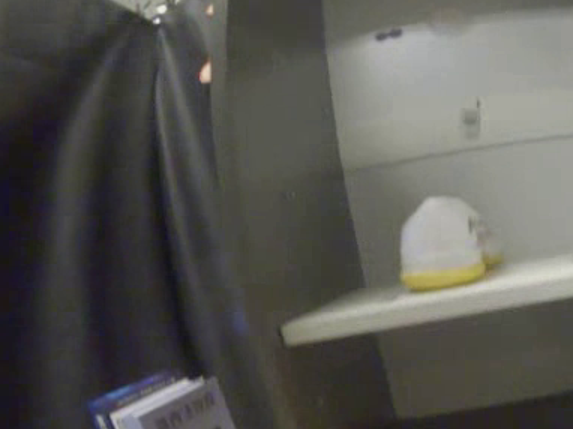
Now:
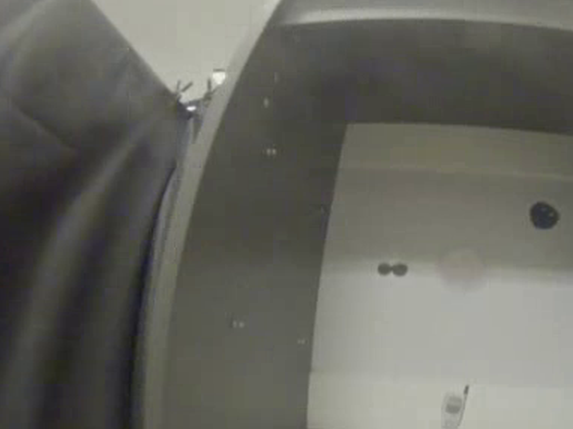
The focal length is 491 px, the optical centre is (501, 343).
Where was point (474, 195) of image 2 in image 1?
out of view
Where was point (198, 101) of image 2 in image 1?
[161, 13]
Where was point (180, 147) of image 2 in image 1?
[156, 42]
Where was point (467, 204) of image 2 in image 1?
out of view
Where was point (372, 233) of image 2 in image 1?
[363, 18]
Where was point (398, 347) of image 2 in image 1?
[410, 91]
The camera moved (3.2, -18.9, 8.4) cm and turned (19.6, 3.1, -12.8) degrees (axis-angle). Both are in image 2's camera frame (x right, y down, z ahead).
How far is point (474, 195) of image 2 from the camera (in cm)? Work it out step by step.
In image 1: out of view, so can't triangulate
Depth by eye ≈ 58.1 cm
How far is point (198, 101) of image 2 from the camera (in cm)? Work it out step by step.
In image 1: (161, 13)
Lens distortion: too large to triangulate
Depth by eye ≈ 85.0 cm
